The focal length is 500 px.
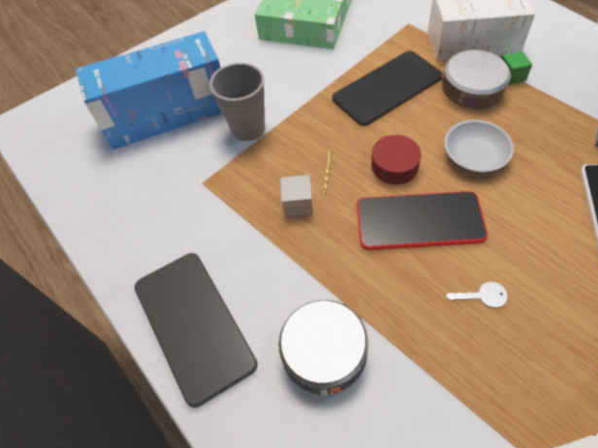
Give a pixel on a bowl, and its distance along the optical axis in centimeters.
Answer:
[478,146], 60.8 centimeters

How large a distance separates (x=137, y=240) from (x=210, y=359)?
0.176 meters

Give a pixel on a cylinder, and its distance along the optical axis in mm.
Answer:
(395, 159), 581 mm

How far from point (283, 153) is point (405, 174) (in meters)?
0.159

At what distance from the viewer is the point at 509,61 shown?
2.129ft

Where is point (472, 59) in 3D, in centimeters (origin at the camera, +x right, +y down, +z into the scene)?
(23.2, -22.0, 64.9)

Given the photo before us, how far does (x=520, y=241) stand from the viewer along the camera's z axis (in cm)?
53.7

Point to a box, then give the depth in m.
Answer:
(479, 20), 0.647 m

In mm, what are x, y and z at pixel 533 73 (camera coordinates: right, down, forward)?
(329, -211, 676)

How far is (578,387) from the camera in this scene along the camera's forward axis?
0.451 metres

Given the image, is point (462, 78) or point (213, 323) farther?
point (462, 78)

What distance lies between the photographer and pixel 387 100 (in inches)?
25.85

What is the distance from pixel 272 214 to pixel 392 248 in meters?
0.145

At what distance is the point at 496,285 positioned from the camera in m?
0.509

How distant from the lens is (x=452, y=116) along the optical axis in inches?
25.35

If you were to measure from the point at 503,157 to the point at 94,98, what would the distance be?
0.490m

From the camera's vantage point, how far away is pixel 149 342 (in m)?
0.515

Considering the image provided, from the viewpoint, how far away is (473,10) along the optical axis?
65.4 cm
